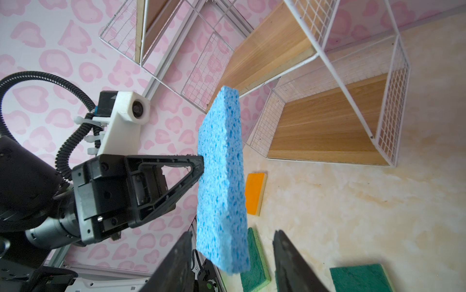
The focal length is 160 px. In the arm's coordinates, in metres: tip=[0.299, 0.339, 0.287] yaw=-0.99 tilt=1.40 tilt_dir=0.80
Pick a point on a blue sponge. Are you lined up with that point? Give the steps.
Blue sponge: pixel (222, 220)
Where the gripper would land if lowered straight down: (231, 240)
Error right in the picture ≈ -0.006 m
Error up in the picture ≈ 0.012 m
Picture right, in the arm's axes = (cos(yaw), sin(yaw)) = (cos(-0.99), sin(-0.99)) = (0.549, -0.836)
Picture up, in the arm's axes = (-sin(yaw), cos(yaw)) = (0.836, 0.549)
Move = error right * picture right + error up * picture up = -0.006 * (0.549, -0.836) + 0.012 * (0.836, 0.549) = (0.007, 0.012) m
Target = tip + move = (0.299, 0.339) + (0.007, 0.012) = (0.306, 0.351) m
Length of the move = sqrt(0.007^2 + 0.012^2) = 0.014 m
Lined up (within 0.02 m)? 0.014 < 0.02, so yes
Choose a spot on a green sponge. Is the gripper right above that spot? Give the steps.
Green sponge: pixel (366, 278)
Where the gripper would land if lowered straight down: (231, 240)
Error right in the picture ≈ -0.018 m (as if seen from straight overhead; perspective puts the point's pixel right of the landing spot)
Error up in the picture ≈ 0.014 m (as if seen from straight overhead; perspective puts the point's pixel below the landing spot)
Picture right, in the arm's axes = (cos(yaw), sin(yaw)) = (cos(-0.99), sin(-0.99)) = (0.549, -0.836)
Picture up, in the arm's axes = (-sin(yaw), cos(yaw)) = (0.836, 0.549)
Move = error right * picture right + error up * picture up = -0.018 * (0.549, -0.836) + 0.014 * (0.836, 0.549) = (0.002, 0.023) m
Target = tip + move = (0.299, 0.339) + (0.002, 0.023) = (0.301, 0.362) m
Length of the move = sqrt(0.002^2 + 0.023^2) = 0.023 m
Lined up (within 0.02 m)? 0.023 >= 0.02, so no
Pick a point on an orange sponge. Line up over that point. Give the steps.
Orange sponge: pixel (256, 179)
Where the gripper would land if lowered straight down: (231, 240)
Error right in the picture ≈ -0.187 m (as if seen from straight overhead; perspective puts the point's pixel right of the landing spot)
Error up in the picture ≈ 0.267 m
Picture right, in the arm's axes = (cos(yaw), sin(yaw)) = (cos(-0.99), sin(-0.99)) = (0.549, -0.836)
Picture up, in the arm's axes = (-sin(yaw), cos(yaw)) = (0.836, 0.549)
Move = error right * picture right + error up * picture up = -0.187 * (0.549, -0.836) + 0.267 * (0.836, 0.549) = (0.121, 0.303) m
Target = tip + move = (0.299, 0.339) + (0.121, 0.303) = (0.420, 0.642) m
Length of the move = sqrt(0.121^2 + 0.303^2) = 0.326 m
Already lined up (within 0.02 m)? 0.326 >= 0.02, so no
